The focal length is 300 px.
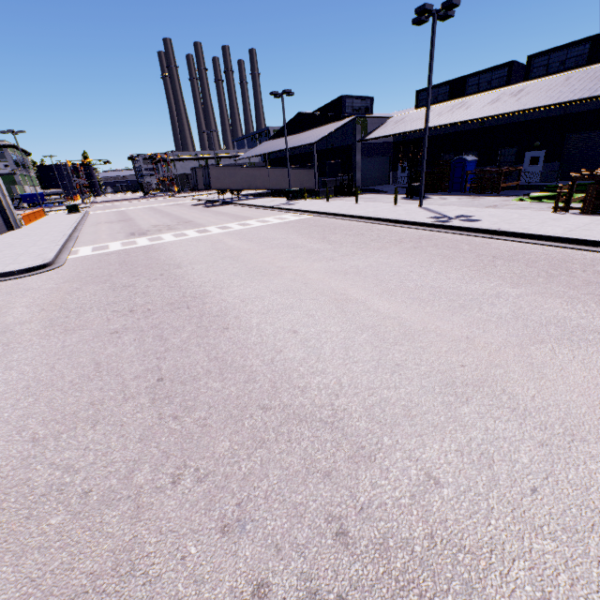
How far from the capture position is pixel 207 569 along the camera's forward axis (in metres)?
2.49

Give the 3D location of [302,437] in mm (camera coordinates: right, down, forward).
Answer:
(29, 1673, 3654)

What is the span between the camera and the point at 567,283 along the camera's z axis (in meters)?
7.20

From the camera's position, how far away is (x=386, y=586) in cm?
230

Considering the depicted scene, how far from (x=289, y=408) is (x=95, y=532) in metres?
2.31

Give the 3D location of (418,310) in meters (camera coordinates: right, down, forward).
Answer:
(2.57, 0.23, 6.51)

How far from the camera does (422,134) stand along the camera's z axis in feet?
112

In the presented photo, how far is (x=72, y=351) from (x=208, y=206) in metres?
32.7

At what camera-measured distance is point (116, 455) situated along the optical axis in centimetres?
363

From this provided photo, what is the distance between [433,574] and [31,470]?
437cm

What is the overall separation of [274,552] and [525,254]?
10.7m

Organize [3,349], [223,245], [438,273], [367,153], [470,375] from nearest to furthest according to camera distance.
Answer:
[470,375]
[3,349]
[438,273]
[223,245]
[367,153]

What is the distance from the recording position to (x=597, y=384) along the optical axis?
407cm

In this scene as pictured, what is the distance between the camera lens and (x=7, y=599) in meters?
2.41

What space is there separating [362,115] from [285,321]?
35.8 meters

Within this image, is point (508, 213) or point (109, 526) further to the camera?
point (508, 213)

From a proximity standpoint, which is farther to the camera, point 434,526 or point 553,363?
point 553,363

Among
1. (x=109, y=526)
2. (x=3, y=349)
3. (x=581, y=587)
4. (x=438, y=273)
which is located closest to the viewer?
(x=581, y=587)

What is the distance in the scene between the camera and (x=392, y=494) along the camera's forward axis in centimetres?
294

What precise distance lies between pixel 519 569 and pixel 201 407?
12.2ft

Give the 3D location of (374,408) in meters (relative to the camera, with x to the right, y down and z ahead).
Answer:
(0.99, 1.44, 4.00)

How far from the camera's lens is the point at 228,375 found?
4.92 m

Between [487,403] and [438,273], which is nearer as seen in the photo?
[487,403]
